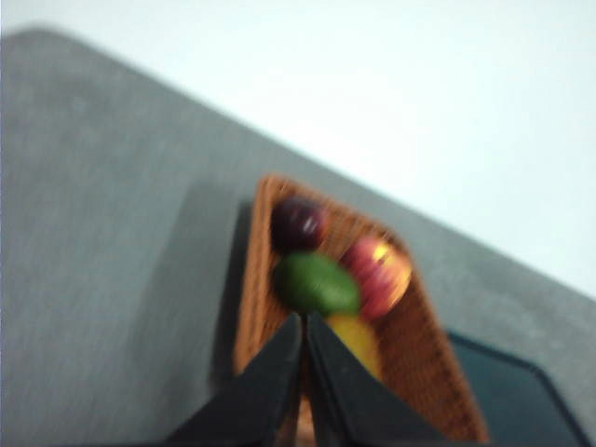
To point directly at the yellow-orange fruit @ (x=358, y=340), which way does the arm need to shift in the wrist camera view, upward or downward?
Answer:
Down.
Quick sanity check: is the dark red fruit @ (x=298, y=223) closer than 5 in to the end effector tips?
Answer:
No.
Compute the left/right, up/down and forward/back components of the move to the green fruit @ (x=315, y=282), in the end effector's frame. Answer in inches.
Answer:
Right 0.3 in, down 3.9 in, forward 8.3 in.
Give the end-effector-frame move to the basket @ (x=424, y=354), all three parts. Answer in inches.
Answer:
Right 4.1 in, down 6.6 in, forward 8.1 in.
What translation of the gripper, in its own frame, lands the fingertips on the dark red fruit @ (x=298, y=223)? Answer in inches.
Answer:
Left 0.3 in, down 3.0 in, forward 11.4 in.
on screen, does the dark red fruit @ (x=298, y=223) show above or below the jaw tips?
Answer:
Above.
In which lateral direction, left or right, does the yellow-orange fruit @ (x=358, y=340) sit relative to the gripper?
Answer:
Right.
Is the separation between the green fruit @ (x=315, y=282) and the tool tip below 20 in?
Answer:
Yes.
